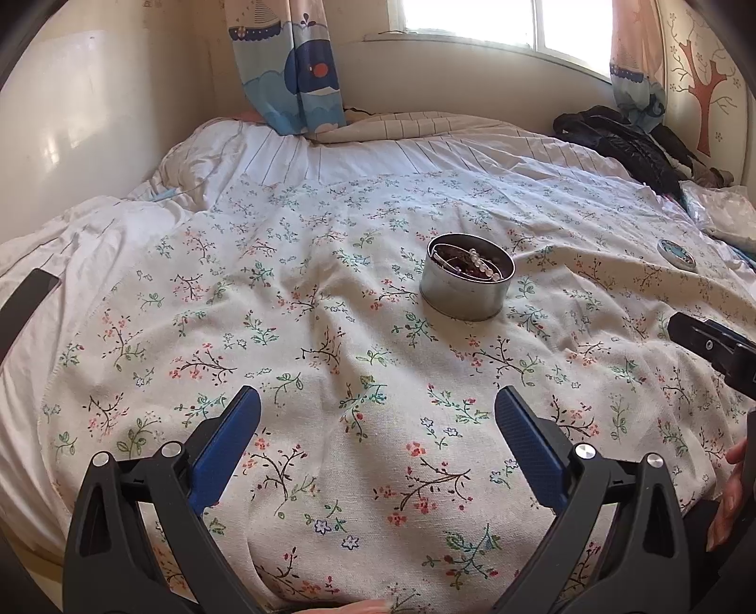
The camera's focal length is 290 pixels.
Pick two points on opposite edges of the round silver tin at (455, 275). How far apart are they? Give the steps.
Physical size ≈ 8.9 cm
Edge pixels: (423, 268), (509, 287)
Apparent size = √((509 − 423)² + (287 − 268)²) = 88 px
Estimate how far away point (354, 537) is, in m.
0.127
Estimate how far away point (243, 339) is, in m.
0.263
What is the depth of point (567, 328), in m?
0.255
